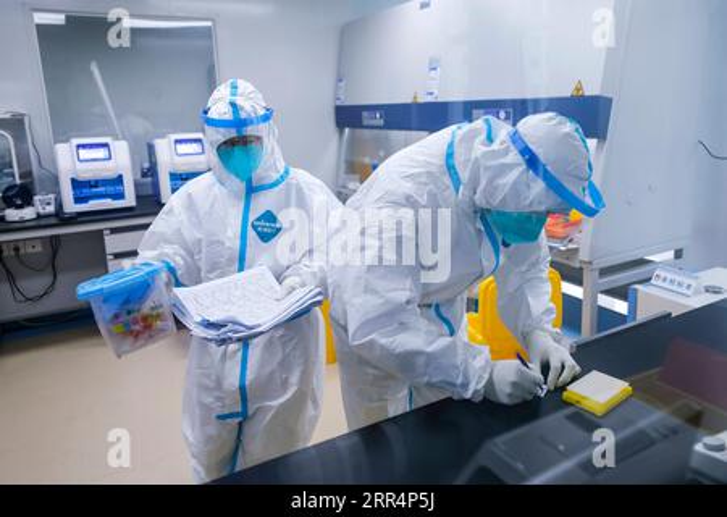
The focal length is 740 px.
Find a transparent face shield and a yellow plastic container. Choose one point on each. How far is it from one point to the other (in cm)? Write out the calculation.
Transparent face shield: pixel (241, 141), depth ≈ 223.8 cm
Yellow plastic container: pixel (495, 327), depth ≈ 278.5 cm
Offset in the image plane ≈ 106.1 cm
Depth offset = 278.5 − 223.8 = 54.7 cm
Distance = √(offset in the image plane² + depth offset²) = √(106.1² + 54.7²) = 119.4 cm
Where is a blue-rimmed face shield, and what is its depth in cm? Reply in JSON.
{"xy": [554, 184], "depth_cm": 160.1}
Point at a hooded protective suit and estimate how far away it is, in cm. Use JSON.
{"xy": [226, 244], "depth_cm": 217.1}
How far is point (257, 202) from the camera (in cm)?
222.8
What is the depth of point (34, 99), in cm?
393.3
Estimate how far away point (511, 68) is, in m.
3.036
